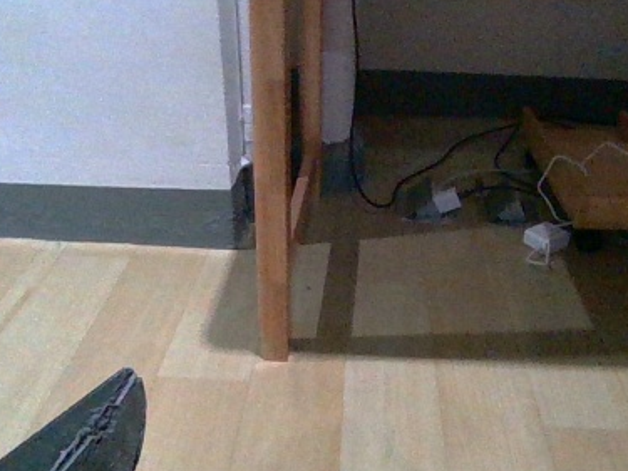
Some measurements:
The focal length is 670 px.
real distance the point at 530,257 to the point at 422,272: 18.9cm.
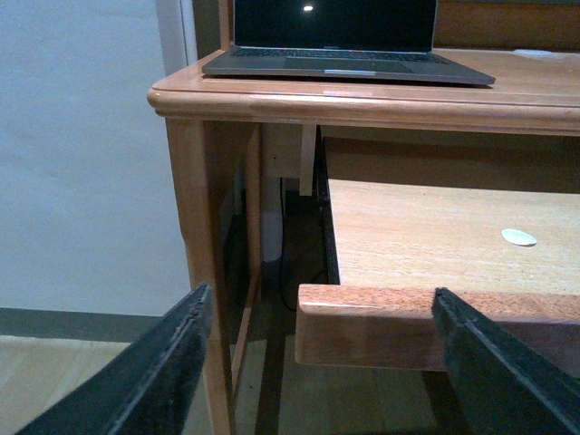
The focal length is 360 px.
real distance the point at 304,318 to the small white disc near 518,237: 19.3cm.
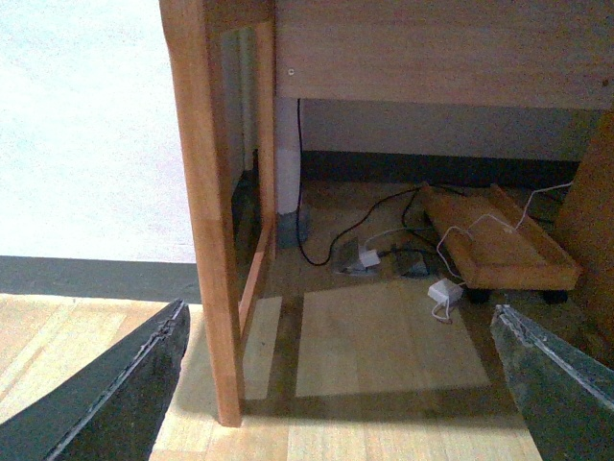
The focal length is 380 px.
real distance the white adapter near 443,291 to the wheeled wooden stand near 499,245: 18.6cm.
